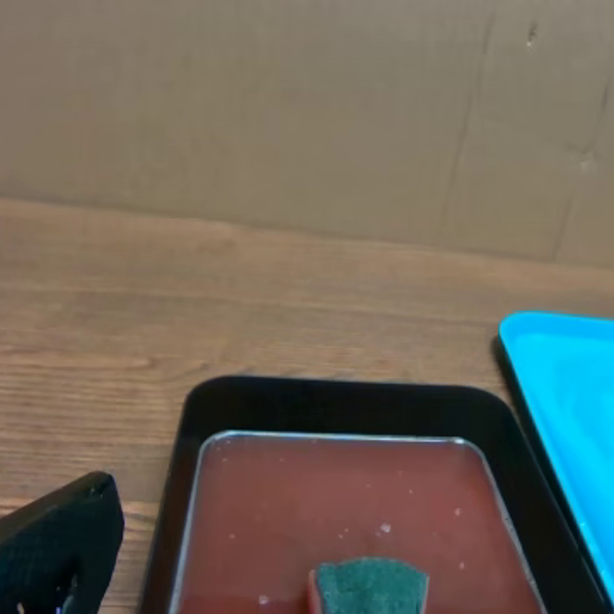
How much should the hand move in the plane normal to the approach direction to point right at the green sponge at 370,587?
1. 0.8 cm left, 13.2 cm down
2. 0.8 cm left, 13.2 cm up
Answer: 1
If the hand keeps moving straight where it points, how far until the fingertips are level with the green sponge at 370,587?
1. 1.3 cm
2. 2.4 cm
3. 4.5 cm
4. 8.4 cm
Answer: 4
